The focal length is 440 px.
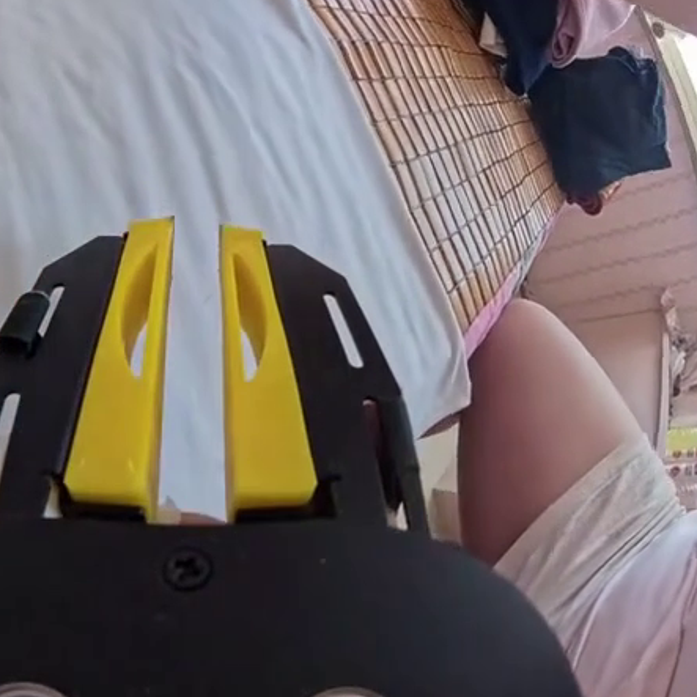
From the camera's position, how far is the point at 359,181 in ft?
1.198

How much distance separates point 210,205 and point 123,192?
5.8 cm

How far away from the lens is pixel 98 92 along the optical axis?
19.0 cm

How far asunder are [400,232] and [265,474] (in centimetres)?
36.3

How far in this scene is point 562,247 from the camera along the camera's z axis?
7.410 ft

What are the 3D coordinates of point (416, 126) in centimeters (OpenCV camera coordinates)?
(8.9, -24.4, 47.3)

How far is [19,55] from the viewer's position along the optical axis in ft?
0.498

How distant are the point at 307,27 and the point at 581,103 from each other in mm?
767

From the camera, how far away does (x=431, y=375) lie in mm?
431

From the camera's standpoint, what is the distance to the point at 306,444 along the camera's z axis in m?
0.076

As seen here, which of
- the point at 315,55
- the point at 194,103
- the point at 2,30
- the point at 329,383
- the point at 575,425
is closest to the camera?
the point at 329,383

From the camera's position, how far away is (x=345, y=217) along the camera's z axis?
1.139ft

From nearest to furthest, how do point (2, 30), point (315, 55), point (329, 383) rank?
point (329, 383) < point (2, 30) < point (315, 55)

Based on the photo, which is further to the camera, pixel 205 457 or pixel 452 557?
pixel 205 457

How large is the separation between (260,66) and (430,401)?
1.083 feet

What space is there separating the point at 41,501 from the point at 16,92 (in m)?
0.217

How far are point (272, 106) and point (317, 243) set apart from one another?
10.9cm

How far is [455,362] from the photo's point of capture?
46.1 cm

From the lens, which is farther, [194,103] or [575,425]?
[575,425]

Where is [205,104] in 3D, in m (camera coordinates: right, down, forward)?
(-0.088, -0.157, 0.248)

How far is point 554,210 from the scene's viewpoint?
2.942 ft

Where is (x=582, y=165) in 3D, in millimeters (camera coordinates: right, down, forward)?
(548, -356, 901)

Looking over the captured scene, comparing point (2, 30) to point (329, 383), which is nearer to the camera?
point (329, 383)
